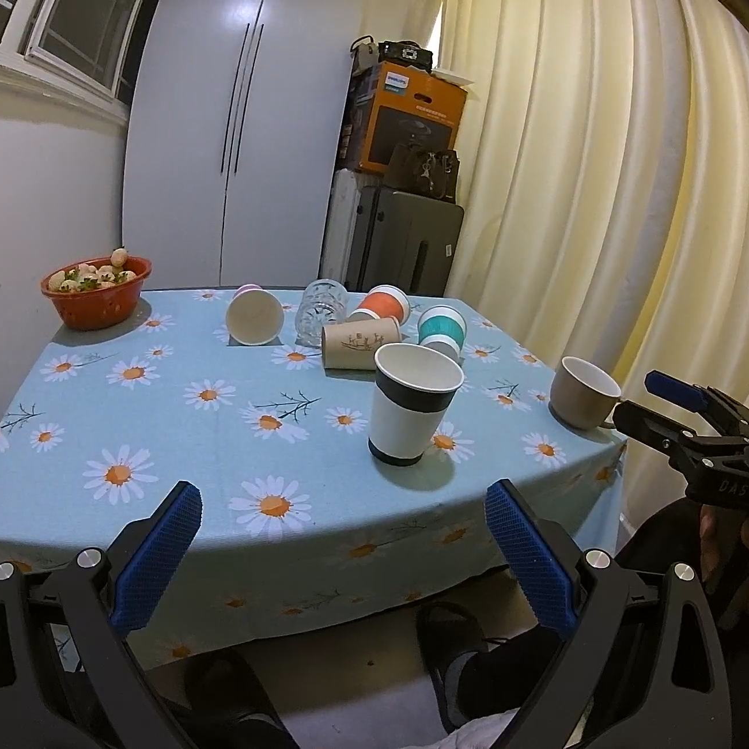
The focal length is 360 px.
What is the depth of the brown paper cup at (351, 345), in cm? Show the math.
Real size ~ 7.8 cm
Edge pixels: (321, 347), (389, 343)
Apparent size = sqrt((389 - 321)**2 + (347 - 343)**2) = 68 px
Distance from the camera = focal length * real size / apparent size = 360 * 7.8 / 68 = 41.3 cm
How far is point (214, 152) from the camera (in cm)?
128.0
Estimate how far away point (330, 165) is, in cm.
148.9
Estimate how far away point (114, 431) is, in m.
0.279
